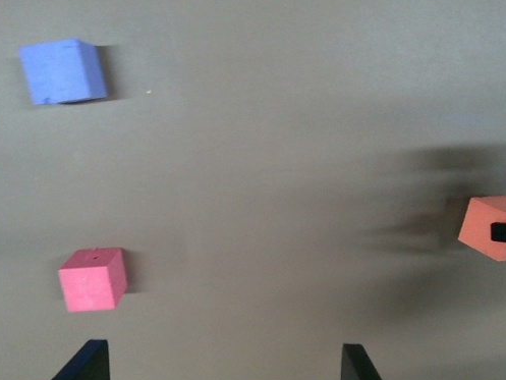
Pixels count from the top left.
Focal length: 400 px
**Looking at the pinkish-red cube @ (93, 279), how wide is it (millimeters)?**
It's about 84 millimeters across.

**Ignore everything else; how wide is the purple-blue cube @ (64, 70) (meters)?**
Approximately 0.084 meters.

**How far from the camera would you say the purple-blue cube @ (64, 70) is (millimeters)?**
I'd say 406 millimeters.

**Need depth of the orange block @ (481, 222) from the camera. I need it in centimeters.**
I'd estimate 47.5 centimeters.

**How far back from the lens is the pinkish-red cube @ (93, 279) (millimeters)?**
Estimated at 478 millimeters.

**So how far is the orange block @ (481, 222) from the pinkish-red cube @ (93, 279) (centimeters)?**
Around 47.6 centimeters, point to point.

